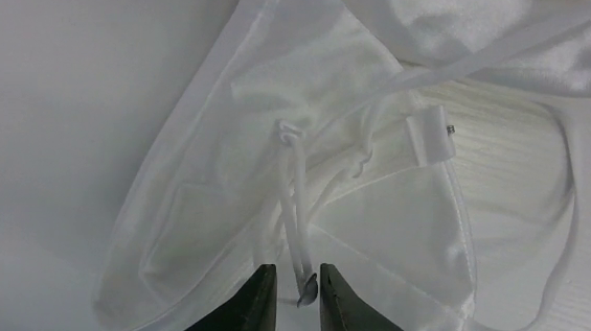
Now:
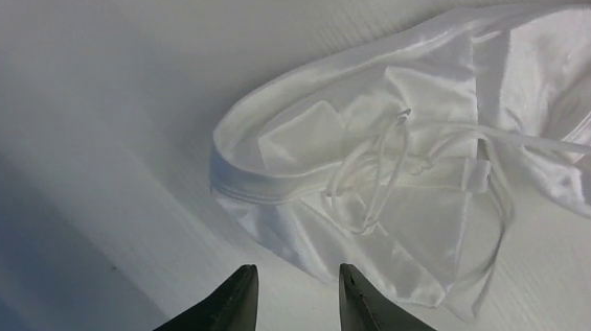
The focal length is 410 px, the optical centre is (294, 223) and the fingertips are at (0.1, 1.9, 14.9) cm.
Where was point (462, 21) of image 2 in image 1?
out of view
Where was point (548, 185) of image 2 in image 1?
[559, 81]
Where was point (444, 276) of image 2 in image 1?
[454, 290]
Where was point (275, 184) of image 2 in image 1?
[176, 317]
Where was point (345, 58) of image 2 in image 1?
[184, 114]
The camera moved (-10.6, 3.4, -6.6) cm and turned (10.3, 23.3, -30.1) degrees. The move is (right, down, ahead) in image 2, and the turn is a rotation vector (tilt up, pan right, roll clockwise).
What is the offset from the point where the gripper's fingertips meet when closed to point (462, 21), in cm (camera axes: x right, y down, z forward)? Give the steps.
In image 1: out of view, so can't triangulate
Depth ≈ 21.3 cm
Right of the camera ≈ 8.9 cm
Down from the camera ≈ -10.6 cm
Offset = (right, down, depth) - fingertips = (8.9, -10.6, 21.3) - (0.1, 1.9, 14.9) = (8.8, -12.5, 6.4) cm
Would closing now pinch that exact spot? no
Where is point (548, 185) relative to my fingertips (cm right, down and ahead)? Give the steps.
In image 1: (559, 81)
Lens distortion: small
Corrected for the turn = (559, 81) rotated by (-10.3, -23.3, 30.1) degrees = (377, 258)
Shift in x = 377 - 548 = -171 px
Pixels from centre = 377 - 294 = 83 px
Depth = (focal length * move right - pixels from centre * move ahead) / shift = (410 * (-10.6) - 83 * (-6.6)) / (-171) = (-4346 - (-547.8)) / (-171) = -3798.2 / (-171) = 22.2 cm
Right of the camera ≈ 14.0 cm
Down from the camera ≈ -2.1 cm
Offset = (right, down, depth) - fingertips = (14.0, -2.1, 22.2) - (0.1, 1.9, 14.9) = (13.9, -4.0, 7.3) cm
Would closing now pinch that exact spot? no
